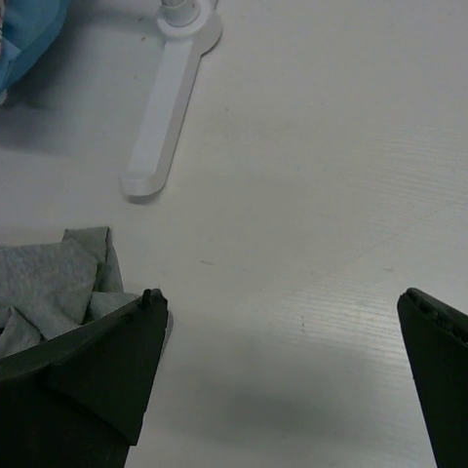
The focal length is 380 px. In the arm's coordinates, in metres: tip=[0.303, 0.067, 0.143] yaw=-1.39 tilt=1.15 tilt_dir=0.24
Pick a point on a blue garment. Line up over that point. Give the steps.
Blue garment: pixel (33, 21)
Spot straight below the gripper: (308, 326)
Gap right in the image ≈ -0.228 m
Gap up in the image ≈ 0.255 m
Image right, in the arm's axes = (cos(yaw), sin(yaw)) = (cos(-1.39), sin(-1.39)) = (0.180, -0.984)
Image up, in the arm's axes = (-sin(yaw), cos(yaw)) = (0.984, 0.180)
Move = gap right × image right + gap up × image up = -0.228 × (0.180, -0.984) + 0.255 × (0.984, 0.180) = (0.210, 0.270) m
Goal = tip + move = (0.303, 0.067) + (0.210, 0.270) = (0.513, 0.337) m
Length of the move = √(0.210² + 0.270²) = 0.342 m
Lined up to begin with (within 0.02 m)? 0.342 ≥ 0.02, so no
